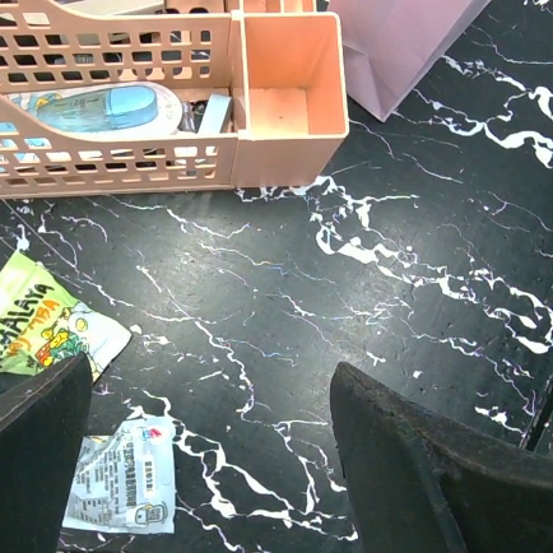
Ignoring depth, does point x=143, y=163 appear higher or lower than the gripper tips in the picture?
Point x=143, y=163 is higher in the picture.
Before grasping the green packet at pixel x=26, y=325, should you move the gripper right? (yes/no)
No
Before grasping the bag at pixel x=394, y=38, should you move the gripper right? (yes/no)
Yes
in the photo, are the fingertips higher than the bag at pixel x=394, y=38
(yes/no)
No.
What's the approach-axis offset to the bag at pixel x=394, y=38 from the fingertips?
Looks like 26.9 cm.
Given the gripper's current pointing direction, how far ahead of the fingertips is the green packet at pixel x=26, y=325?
13.8 cm forward.
